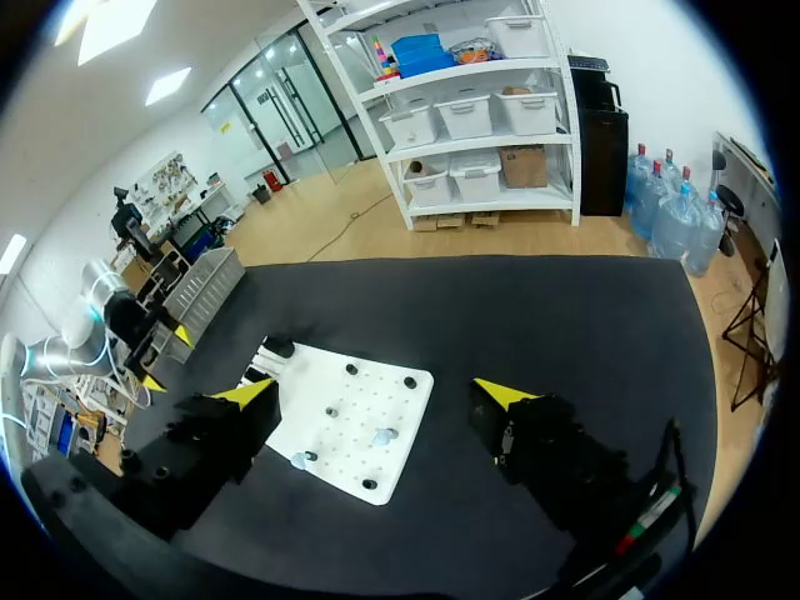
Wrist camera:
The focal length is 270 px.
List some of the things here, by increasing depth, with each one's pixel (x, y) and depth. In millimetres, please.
1. white pegboard: [360, 420], 270 mm
2. grey plastic basket: [206, 285], 547 mm
3. white storage bin: [533, 113], 889 mm
4. white storage bin: [465, 114], 1079 mm
5. white metal shelf: [503, 136], 1085 mm
6. white storage bin: [414, 124], 1240 mm
7. white metal shelf: [555, 195], 1265 mm
8. cardboard box: [524, 166], 1296 mm
9. white storage bin: [475, 174], 1340 mm
10. cardboard box: [490, 219], 1507 mm
11. white storage bin: [434, 189], 1535 mm
12. cardboard box: [451, 220], 1655 mm
13. cardboard box: [423, 223], 1785 mm

